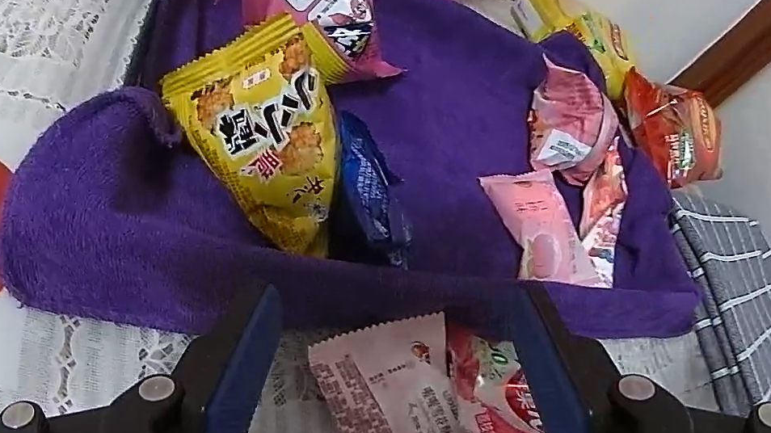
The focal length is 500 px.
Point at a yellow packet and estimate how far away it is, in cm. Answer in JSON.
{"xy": [266, 136], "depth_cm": 15.8}
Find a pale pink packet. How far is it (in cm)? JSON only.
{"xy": [380, 420], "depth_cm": 14.8}
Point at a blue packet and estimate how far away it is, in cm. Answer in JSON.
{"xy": [368, 192], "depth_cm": 17.9}
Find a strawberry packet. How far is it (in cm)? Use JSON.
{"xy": [502, 402], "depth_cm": 16.6}
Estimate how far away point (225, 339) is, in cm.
8.8
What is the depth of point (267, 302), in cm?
10.4
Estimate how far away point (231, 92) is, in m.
0.158
